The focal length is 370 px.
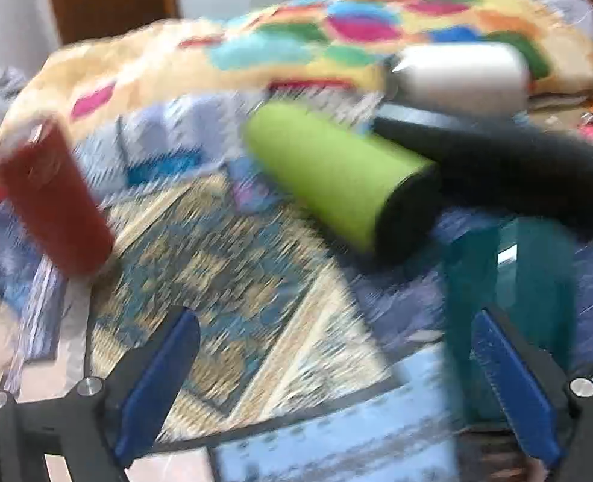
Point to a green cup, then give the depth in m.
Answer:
[342,176], 0.216 m

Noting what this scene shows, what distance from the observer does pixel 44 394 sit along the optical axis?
0.19m

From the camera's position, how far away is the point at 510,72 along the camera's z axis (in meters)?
0.28

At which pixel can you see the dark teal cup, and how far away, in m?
(511, 297), 0.125 m

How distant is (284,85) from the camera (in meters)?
0.52

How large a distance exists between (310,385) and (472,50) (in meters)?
0.32

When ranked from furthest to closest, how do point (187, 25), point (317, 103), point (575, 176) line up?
point (187, 25) > point (317, 103) > point (575, 176)

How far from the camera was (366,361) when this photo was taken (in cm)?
18.7

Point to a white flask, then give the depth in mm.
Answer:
(463, 80), 285 mm

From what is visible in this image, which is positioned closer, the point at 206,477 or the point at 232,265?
the point at 206,477

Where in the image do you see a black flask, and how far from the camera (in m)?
(505, 170), 0.224 m

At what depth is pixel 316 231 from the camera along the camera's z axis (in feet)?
0.87

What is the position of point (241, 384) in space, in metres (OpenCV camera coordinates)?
(-0.031, 0.077, 0.189)

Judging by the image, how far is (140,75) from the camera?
524 mm

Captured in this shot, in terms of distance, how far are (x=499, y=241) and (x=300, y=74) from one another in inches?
18.98

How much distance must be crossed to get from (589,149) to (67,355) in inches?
15.39

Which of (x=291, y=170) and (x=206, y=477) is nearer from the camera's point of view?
(x=206, y=477)

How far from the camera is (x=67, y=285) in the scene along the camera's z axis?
257 millimetres

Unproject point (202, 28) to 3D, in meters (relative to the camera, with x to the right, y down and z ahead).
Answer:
(-0.266, -0.552, 0.845)

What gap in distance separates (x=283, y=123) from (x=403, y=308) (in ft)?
0.53

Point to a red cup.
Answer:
[52,194]

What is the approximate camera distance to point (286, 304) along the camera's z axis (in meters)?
0.22
